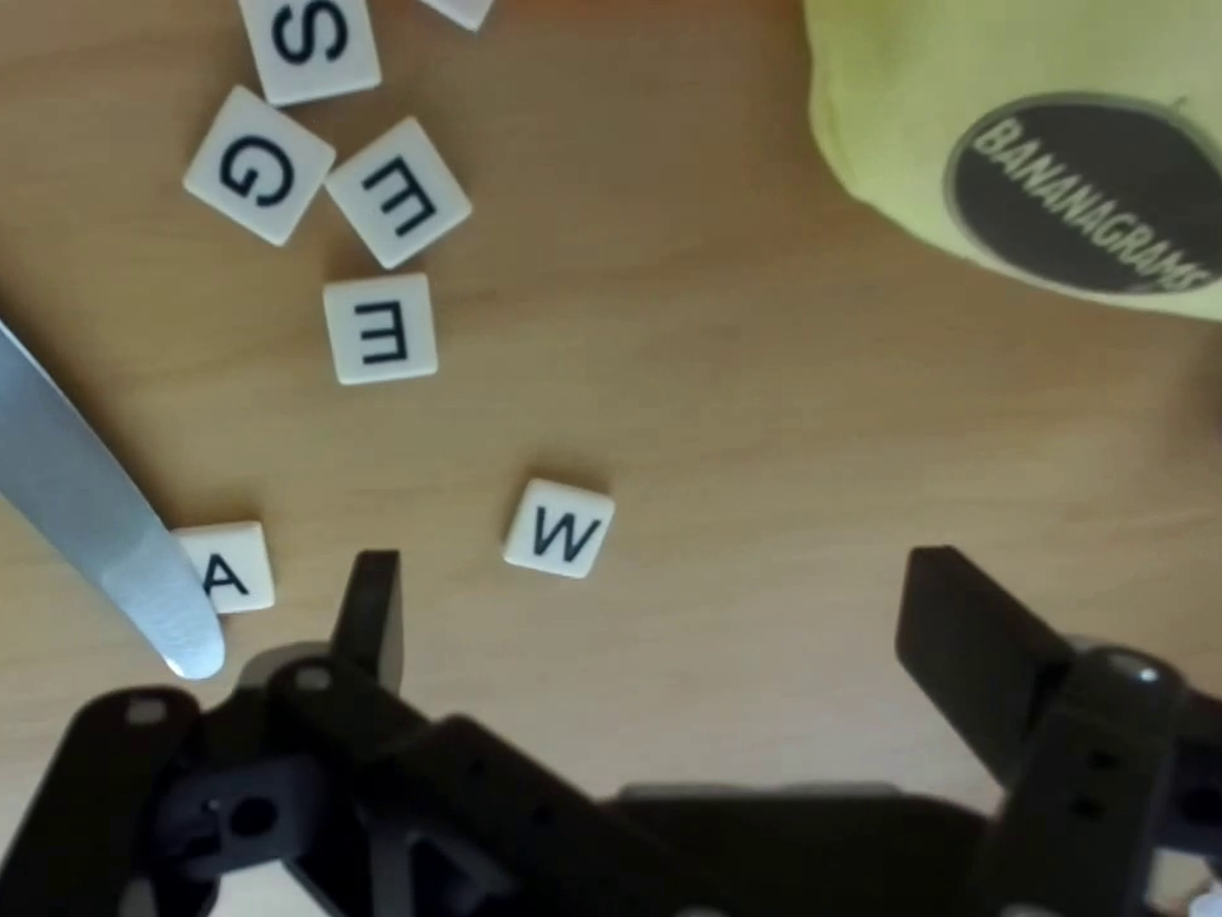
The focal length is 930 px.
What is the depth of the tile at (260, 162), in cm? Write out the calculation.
Real span ≈ 1.9 cm
Endpoints: (228, 215), (289, 118)
Span in pixels = sqrt((289 - 228)^2 + (215 - 118)^2) = 115 px
Depth = focal length * real span / span in pixels = 930 * 1.9 / 115 = 15.4 cm
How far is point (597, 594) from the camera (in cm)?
20.2
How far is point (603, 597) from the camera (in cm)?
20.3
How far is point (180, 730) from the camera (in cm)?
10.3
